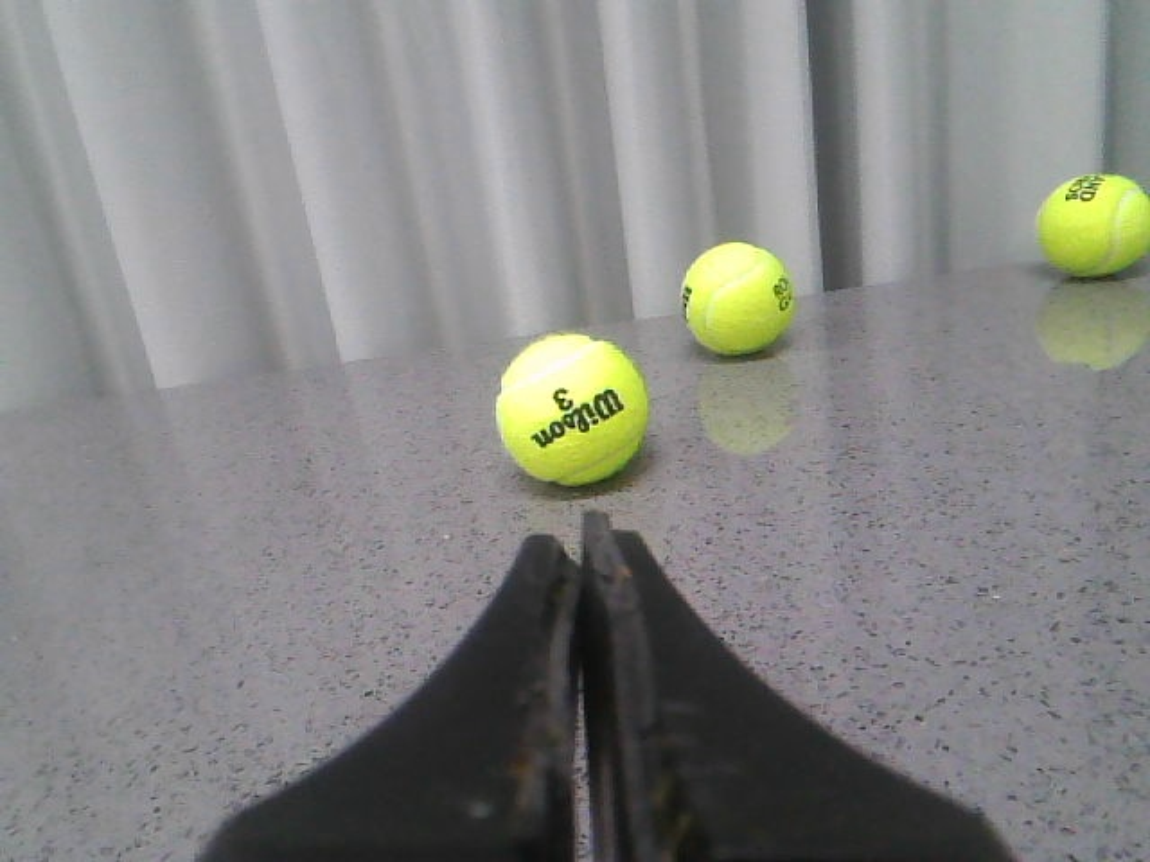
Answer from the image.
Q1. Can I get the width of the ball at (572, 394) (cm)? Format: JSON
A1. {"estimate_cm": 6.6}

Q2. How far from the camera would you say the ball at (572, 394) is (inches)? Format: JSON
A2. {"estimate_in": 14.5}

